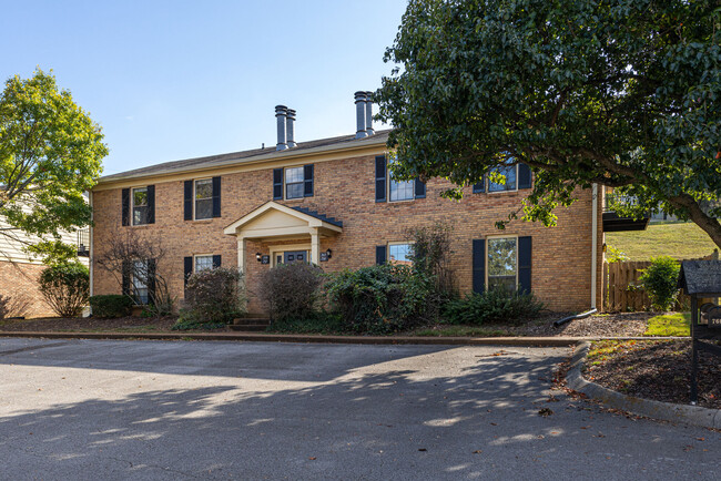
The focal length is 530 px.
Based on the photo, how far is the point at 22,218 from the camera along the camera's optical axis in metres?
18.0

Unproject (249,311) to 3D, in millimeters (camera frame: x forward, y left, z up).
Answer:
(16844, 3524, -2262)

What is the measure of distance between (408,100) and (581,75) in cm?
259

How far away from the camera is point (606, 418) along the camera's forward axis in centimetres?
537

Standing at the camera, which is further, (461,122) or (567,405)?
(461,122)

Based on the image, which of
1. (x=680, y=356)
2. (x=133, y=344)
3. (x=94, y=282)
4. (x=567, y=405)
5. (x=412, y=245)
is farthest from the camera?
(x=94, y=282)

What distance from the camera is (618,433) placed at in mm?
4852

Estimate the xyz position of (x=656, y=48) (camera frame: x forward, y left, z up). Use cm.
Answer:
(707, -392, 255)

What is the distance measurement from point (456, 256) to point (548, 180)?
5.95m

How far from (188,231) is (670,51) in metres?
16.5

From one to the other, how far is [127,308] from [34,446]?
15607mm

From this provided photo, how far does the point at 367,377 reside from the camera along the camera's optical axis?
7.84 metres

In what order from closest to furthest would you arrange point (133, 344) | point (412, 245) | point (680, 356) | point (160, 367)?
point (680, 356) < point (160, 367) < point (133, 344) < point (412, 245)

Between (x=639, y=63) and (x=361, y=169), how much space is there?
1037cm

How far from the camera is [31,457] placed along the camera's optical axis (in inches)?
178

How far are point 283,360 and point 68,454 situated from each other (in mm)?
5134

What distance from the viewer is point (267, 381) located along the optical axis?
771cm

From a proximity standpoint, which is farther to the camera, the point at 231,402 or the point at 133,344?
the point at 133,344

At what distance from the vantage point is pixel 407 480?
3869 millimetres

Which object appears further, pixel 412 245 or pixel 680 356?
pixel 412 245

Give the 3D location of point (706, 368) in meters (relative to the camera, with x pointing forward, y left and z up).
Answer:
(6.55, -4.25, -1.58)

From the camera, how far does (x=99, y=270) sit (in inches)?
819

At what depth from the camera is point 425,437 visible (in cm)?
489
